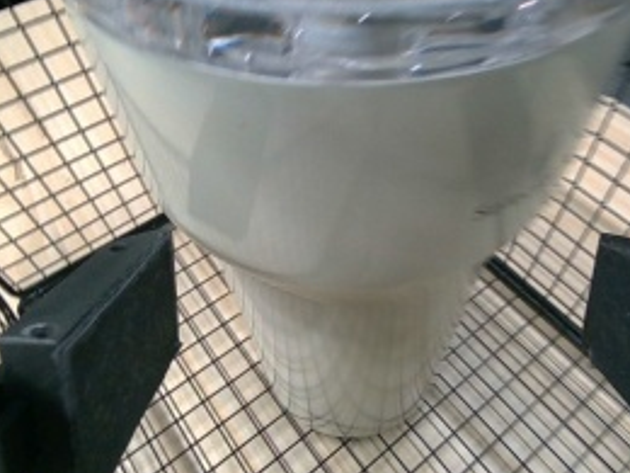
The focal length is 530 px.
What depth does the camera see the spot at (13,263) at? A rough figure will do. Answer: Around 28 centimetres.
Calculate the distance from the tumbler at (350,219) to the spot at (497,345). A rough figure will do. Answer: Around 19 centimetres.
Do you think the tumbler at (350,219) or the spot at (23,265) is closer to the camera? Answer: The tumbler at (350,219).
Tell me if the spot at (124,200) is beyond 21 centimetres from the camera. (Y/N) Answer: Y.
